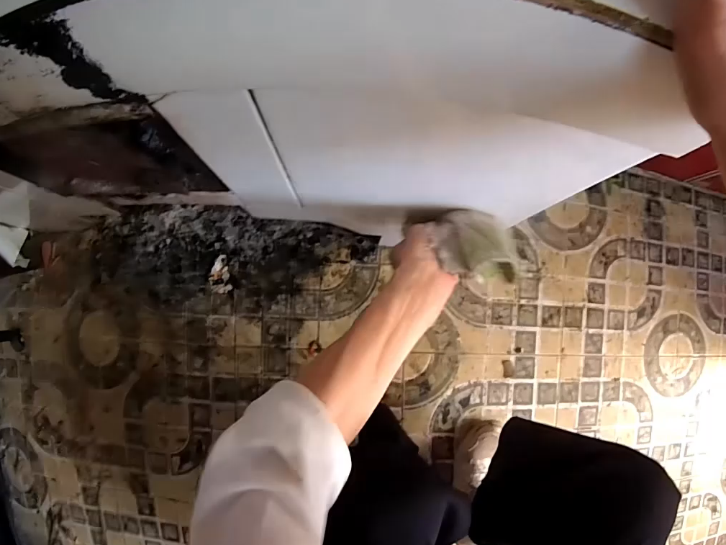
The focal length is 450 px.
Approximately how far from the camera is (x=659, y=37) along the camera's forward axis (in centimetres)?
12.4

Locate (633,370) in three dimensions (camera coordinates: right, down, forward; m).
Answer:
(0.553, 0.197, 0.778)

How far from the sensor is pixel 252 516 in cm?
25.0

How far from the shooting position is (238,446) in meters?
0.283

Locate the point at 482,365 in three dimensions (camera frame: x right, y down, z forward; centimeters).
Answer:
(21.3, 16.6, 76.5)

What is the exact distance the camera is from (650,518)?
30.7 centimetres

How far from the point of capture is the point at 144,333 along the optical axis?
0.750 meters

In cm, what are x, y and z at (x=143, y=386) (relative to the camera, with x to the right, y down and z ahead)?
(-42.6, 19.3, 74.7)

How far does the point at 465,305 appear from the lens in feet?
2.547

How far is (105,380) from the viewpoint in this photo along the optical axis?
745 mm

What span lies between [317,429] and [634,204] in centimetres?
83.1

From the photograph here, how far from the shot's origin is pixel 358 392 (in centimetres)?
34.7

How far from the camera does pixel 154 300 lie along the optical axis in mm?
764
